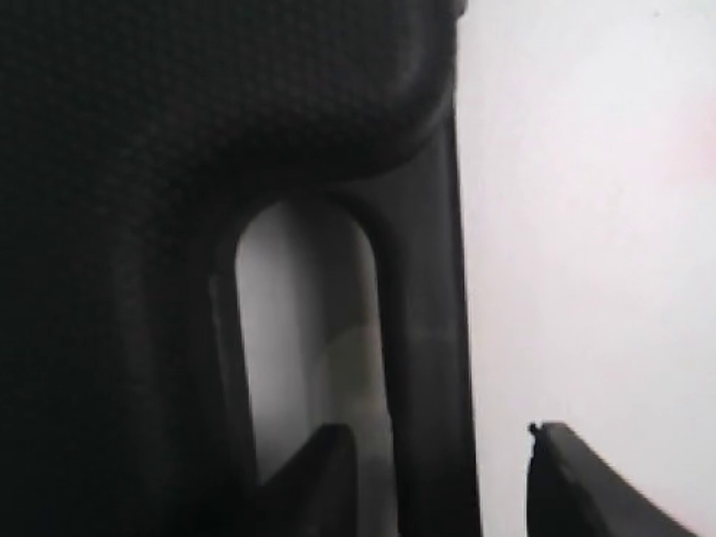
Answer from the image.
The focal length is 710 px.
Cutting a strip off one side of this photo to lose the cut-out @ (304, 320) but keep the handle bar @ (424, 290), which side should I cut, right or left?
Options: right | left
left
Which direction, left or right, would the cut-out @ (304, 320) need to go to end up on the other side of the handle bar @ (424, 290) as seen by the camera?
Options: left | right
right
